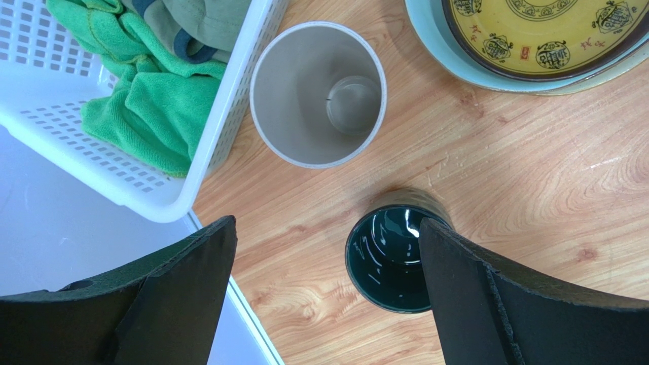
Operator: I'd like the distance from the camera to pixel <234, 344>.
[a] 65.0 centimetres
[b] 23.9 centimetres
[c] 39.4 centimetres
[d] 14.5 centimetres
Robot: c
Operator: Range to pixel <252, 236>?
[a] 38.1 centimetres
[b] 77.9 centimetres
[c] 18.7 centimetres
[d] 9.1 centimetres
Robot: a
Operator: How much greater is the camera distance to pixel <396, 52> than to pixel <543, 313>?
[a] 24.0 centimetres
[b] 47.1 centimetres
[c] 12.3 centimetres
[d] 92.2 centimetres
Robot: a
